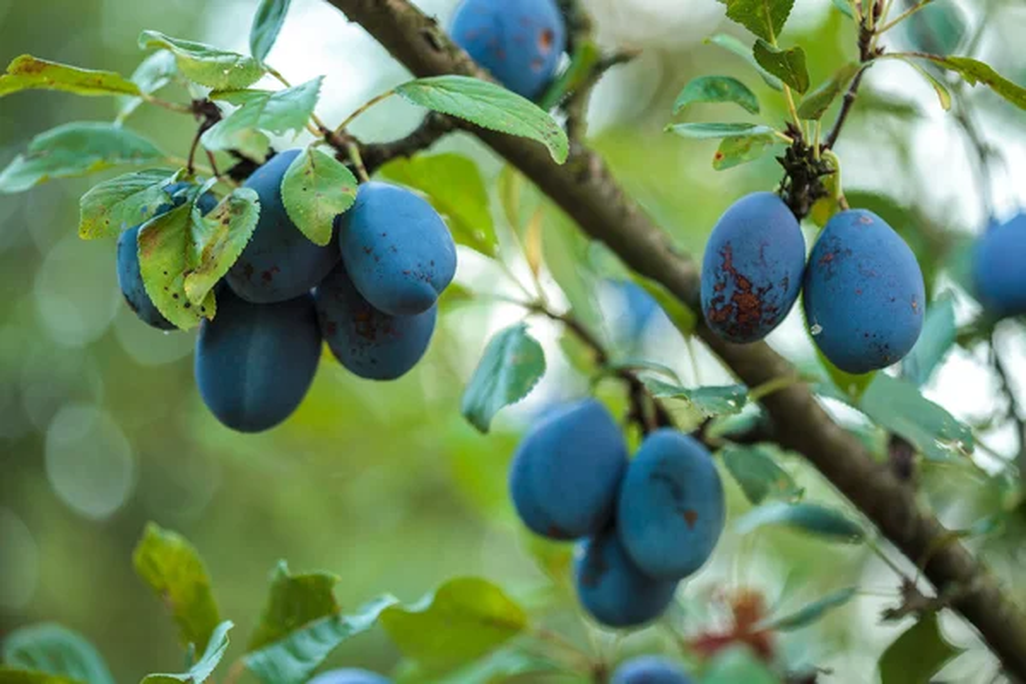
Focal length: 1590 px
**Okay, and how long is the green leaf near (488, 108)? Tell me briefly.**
Probably 4.4 cm.

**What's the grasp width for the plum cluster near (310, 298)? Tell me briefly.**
About 8.3 cm, judging by the image.

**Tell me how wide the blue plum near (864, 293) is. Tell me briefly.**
Maybe 3.1 cm.

